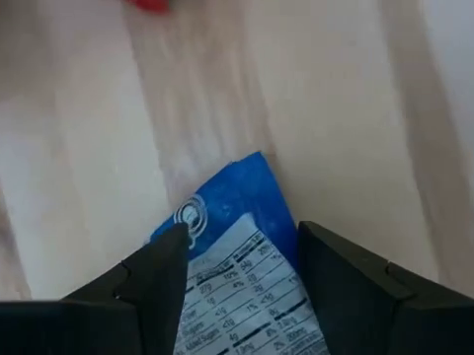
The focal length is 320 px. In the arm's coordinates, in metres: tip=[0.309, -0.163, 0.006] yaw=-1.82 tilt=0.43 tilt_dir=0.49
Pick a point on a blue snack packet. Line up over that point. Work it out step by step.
Blue snack packet: at (241, 266)
Going straight down, the gripper lands at: (248, 235)
Gap right in the image: about -0.002 m
Gap up in the image: about -0.012 m
Image right, in the arm's axes = (cos(yaw), sin(yaw)) = (cos(-1.82), sin(-1.82)) = (-0.247, -0.969)
Image up, in the arm's axes = (-sin(yaw), cos(yaw)) = (0.969, -0.247)
Move = gap right * image right + gap up * image up = -0.002 * (-0.247, -0.969) + (-0.012) * (0.969, -0.247) = (-0.011, 0.005) m
Goal = tip + move = (0.309, -0.163) + (-0.011, 0.005) = (0.298, -0.158) m
Distance to move = sqrt((-0.011)^2 + 0.005^2) = 0.012 m
Already lined up (within 0.02 m)? 0.012 < 0.02, so yes
